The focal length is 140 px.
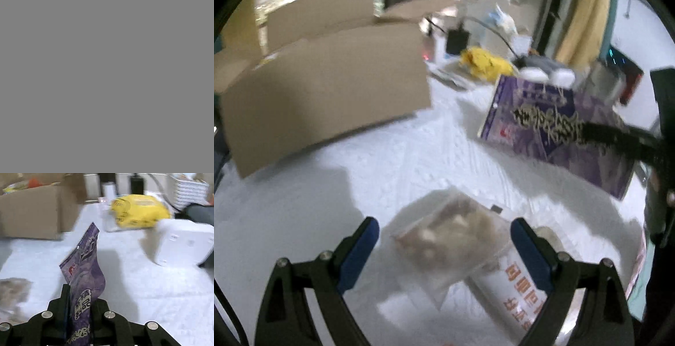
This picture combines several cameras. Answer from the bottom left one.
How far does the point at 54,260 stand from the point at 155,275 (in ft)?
0.629

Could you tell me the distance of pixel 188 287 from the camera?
20.5cm

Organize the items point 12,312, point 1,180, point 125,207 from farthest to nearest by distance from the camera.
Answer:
point 1,180
point 125,207
point 12,312

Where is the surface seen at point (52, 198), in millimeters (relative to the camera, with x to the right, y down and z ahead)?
(-104, -123, 244)

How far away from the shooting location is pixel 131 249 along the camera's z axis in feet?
0.898

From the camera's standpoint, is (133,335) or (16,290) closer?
(133,335)

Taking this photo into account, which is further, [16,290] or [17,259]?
[17,259]

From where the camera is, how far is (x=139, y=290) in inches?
8.39

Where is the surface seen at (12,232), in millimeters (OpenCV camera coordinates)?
(-234, -67, 288)

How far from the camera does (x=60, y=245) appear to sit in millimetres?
297

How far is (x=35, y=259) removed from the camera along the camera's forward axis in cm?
26.9

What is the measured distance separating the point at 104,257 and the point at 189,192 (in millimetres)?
261

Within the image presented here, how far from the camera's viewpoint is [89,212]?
39.2 centimetres

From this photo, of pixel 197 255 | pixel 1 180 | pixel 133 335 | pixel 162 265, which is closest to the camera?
pixel 133 335

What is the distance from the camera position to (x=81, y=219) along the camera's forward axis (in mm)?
368

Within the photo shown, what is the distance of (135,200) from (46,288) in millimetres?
245

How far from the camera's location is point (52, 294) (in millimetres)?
213

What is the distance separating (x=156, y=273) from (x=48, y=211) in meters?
0.239

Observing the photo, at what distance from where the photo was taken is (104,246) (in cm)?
28.6

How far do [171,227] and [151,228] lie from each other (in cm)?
15.5

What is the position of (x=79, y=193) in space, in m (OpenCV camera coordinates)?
(-0.074, -0.194, 0.375)

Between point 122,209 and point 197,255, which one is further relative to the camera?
point 122,209

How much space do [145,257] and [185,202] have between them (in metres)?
0.183
